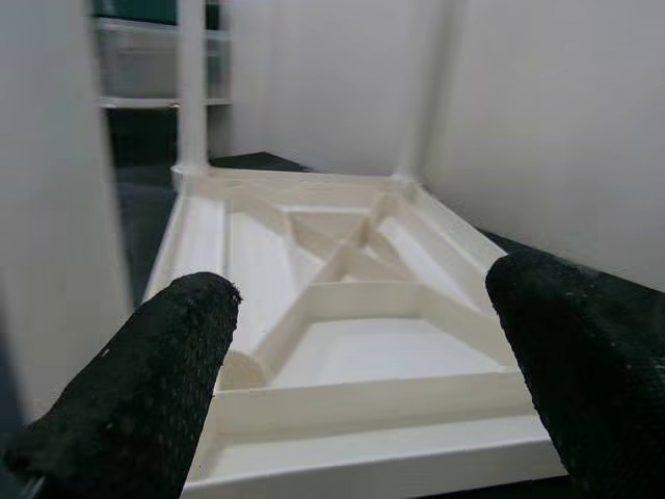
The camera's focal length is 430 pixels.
distance camera the surface at column 561, row 267
Give it in meters. Answer: 0.085
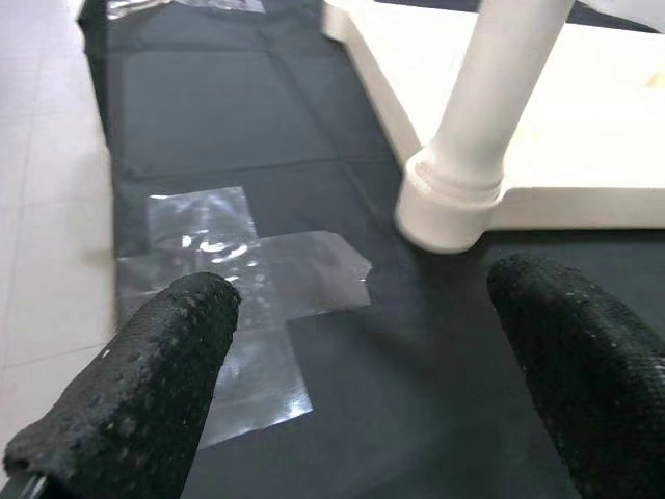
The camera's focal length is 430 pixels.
distance camera the surface at column 363, row 115
Give it in meters. Answer: 0.320
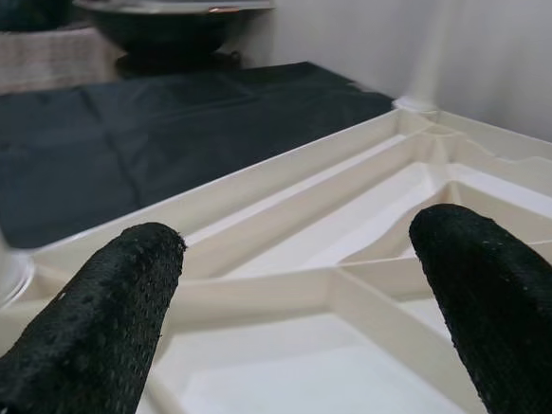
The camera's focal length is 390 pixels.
distance camera the surface at column 507, row 396
Give it in meters. Answer: 0.067
